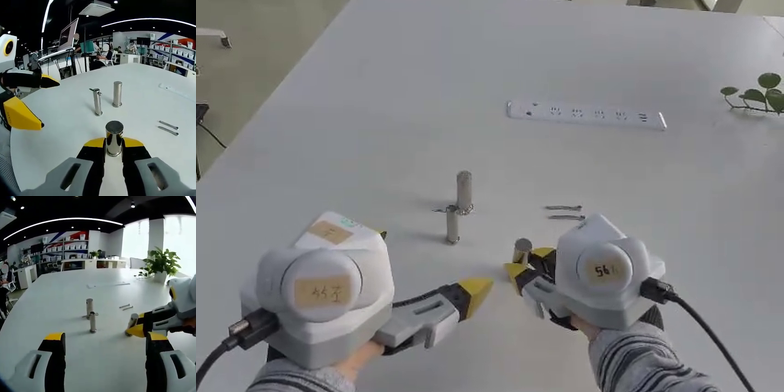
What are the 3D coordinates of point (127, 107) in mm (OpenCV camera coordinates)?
(76, 24, 213)

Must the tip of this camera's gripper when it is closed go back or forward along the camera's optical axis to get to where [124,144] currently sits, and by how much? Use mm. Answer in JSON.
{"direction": "back", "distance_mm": 38}

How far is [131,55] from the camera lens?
2960 millimetres

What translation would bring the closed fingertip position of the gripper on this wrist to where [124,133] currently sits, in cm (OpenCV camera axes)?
(2.8, 0.3, 2.4)

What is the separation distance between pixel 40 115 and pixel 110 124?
0.726 feet

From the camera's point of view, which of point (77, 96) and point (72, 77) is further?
point (72, 77)

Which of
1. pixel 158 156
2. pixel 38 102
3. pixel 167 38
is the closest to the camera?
pixel 158 156

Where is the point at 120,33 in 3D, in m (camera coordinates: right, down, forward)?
(1.374, -4.410, 4.556)

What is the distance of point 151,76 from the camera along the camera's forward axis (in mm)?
435

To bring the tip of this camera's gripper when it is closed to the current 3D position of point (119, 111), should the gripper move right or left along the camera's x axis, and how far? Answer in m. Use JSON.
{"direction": "right", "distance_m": 0.031}

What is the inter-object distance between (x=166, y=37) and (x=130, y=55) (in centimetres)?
320.2

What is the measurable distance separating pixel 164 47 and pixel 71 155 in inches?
213.45

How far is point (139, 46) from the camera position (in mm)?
3762

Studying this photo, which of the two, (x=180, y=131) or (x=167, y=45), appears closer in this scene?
(x=180, y=131)

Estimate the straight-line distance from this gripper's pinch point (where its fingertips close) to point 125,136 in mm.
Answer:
35

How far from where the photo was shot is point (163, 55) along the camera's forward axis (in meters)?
3.26

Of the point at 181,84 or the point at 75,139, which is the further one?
the point at 181,84

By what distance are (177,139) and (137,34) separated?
6.19m

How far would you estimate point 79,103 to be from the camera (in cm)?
24.4

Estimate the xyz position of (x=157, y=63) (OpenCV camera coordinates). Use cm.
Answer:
(301.8, -183.7, 350.5)

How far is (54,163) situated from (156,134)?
7.71 inches

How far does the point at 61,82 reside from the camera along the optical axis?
432mm

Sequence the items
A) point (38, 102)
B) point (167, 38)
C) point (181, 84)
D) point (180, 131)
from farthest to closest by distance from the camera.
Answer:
1. point (167, 38)
2. point (181, 84)
3. point (38, 102)
4. point (180, 131)

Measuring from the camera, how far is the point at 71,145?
134 millimetres

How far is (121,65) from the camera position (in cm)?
74.3

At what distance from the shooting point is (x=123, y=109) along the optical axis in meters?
0.21

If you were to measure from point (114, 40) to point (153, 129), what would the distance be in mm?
6402
